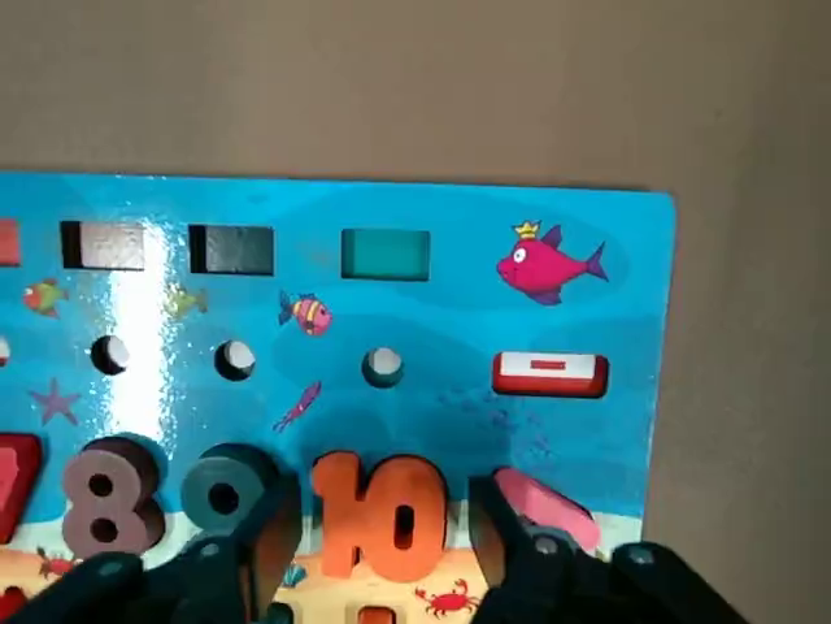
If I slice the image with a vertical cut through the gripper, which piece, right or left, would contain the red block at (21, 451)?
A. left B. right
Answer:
A
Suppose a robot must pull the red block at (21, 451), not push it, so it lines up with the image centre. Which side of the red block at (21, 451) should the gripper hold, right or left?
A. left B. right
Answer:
B
